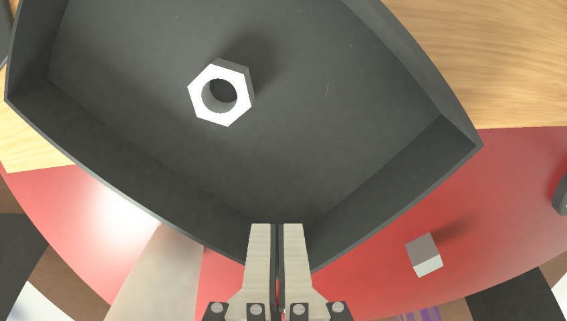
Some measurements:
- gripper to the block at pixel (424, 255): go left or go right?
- Right.
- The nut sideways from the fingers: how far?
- 3.5 cm left.
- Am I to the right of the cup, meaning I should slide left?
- Yes.
